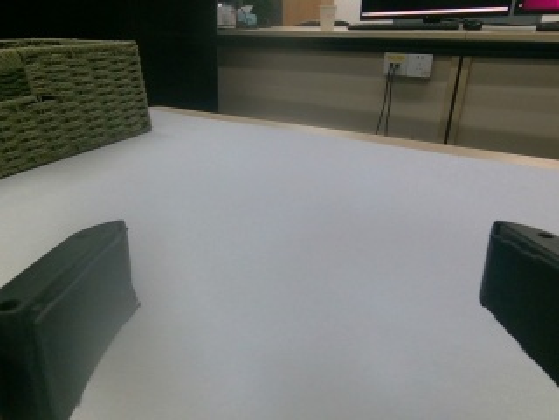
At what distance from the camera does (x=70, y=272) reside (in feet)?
0.22

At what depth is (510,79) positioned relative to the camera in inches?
50.21

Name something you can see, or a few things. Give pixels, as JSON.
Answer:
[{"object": "basket", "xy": [14, 97]}]

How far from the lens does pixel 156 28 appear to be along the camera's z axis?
1.19 metres

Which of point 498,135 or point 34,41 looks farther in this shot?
point 498,135

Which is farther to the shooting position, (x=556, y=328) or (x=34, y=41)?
(x=34, y=41)

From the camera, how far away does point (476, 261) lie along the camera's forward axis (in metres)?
0.25

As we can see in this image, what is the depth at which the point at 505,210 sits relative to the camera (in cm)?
31.3

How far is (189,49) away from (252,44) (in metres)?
0.40

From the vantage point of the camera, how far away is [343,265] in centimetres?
25.2

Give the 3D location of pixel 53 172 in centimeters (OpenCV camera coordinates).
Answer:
(-24.2, -4.0, 40.0)

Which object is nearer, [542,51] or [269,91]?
[542,51]

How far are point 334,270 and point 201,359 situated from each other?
0.337ft

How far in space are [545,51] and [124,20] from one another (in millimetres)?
1284

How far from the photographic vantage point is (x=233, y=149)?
1.501ft

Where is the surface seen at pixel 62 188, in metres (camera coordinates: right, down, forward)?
(-0.211, -0.021, 0.363)

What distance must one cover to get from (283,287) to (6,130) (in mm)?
345

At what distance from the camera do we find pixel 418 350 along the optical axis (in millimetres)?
189
